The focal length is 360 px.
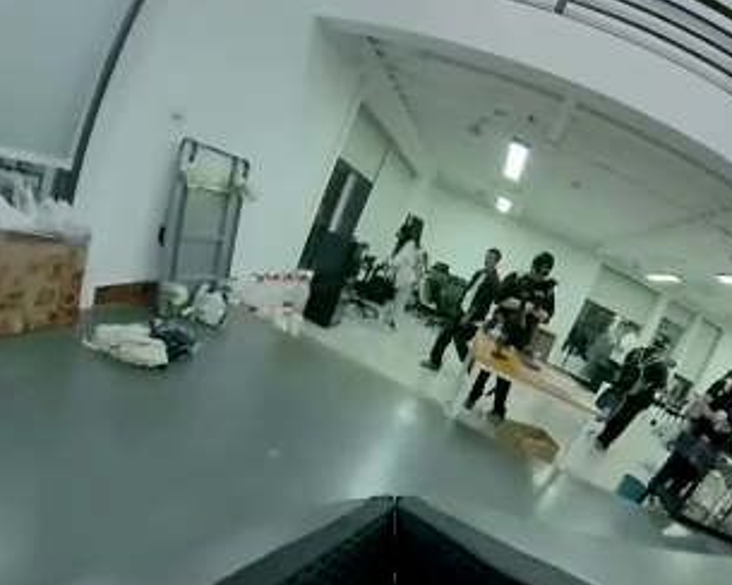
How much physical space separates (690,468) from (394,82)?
458.4cm

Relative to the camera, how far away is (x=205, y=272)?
2.374m

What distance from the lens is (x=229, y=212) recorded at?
244.8cm

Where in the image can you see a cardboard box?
(13, 272)

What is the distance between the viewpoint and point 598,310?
16.285 feet

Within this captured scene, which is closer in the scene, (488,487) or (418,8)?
(488,487)

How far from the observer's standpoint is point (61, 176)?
1.636 m

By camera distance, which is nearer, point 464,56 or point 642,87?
point 642,87

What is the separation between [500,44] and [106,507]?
9.543 feet

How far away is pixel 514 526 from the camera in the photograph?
1301 millimetres

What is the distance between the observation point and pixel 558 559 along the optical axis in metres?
1.147

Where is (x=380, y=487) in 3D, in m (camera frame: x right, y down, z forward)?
(0.053, 0.793, 1.345)

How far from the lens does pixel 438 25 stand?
6.885 feet

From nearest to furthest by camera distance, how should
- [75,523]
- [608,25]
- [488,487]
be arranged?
[75,523]
[488,487]
[608,25]

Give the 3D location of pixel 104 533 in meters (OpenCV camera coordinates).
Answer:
(-0.691, 0.606, 0.710)

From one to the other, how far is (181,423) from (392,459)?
0.942 m

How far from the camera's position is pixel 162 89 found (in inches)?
66.83

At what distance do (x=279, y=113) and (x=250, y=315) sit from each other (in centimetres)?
155.4
